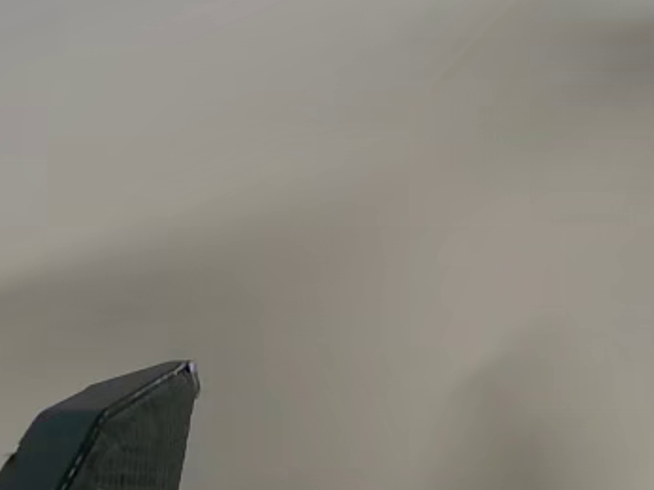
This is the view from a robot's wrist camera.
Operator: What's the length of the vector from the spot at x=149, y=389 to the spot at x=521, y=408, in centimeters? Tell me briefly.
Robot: 9.5 cm
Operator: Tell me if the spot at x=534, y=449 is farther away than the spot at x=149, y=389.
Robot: Yep
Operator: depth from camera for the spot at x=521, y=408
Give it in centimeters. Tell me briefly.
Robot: Somewhere near 15.6 cm.
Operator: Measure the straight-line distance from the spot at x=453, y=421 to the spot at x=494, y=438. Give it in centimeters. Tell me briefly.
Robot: I'd say 1.0 cm.
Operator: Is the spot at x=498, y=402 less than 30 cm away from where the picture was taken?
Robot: Yep
